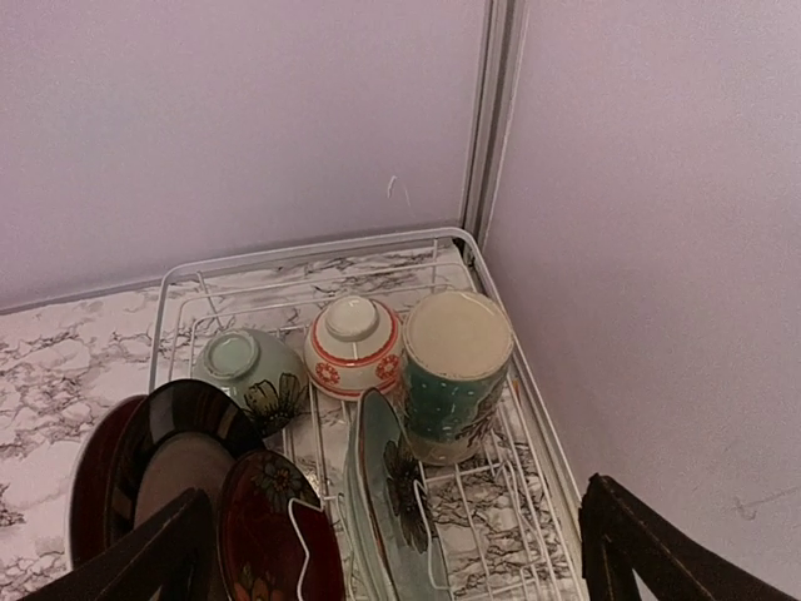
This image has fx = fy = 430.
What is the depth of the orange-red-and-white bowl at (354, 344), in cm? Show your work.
True size ≈ 9.6 cm
Opposite edges: (352, 296), (352, 400)
Size in pixels = 400 − 296 = 104 px
Distance = focal length × true size / size in pixels = 430 × 9.6 / 104 = 39.7 cm
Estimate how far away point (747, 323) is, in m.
0.18
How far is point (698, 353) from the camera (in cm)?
21.9
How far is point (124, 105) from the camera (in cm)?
36.8
